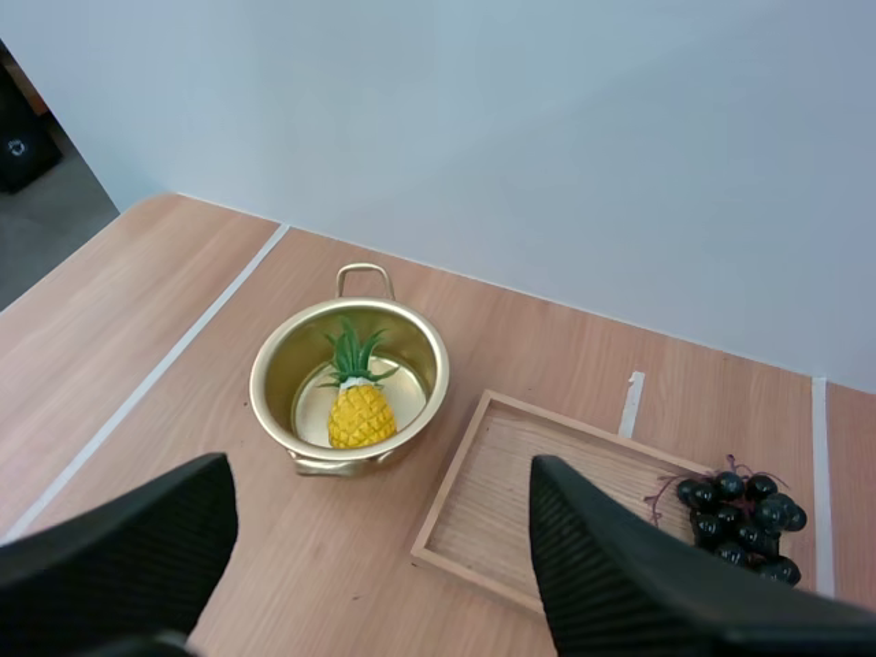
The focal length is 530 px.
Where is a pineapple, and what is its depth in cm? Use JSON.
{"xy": [360, 420], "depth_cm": 43.0}
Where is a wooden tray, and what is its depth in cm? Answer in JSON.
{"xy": [472, 537], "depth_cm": 41.8}
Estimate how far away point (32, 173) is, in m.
1.955
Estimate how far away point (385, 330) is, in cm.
50.6
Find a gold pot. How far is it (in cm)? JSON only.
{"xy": [290, 368], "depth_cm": 49.0}
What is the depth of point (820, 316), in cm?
46.2
